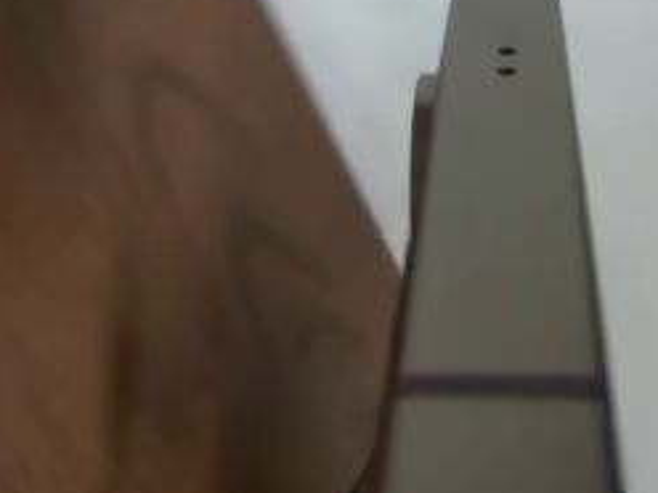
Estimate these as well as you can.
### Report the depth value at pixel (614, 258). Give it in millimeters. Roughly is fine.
approximately 572 mm

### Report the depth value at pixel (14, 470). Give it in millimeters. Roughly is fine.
approximately 421 mm

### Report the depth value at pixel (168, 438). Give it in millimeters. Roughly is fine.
approximately 496 mm

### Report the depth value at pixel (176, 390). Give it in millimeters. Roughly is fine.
approximately 496 mm

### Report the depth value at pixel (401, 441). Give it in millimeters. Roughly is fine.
approximately 72 mm

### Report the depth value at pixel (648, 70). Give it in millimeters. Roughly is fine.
approximately 447 mm

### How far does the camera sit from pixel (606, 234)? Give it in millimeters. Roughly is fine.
approximately 560 mm

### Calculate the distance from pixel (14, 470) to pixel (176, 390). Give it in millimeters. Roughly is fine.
approximately 95 mm

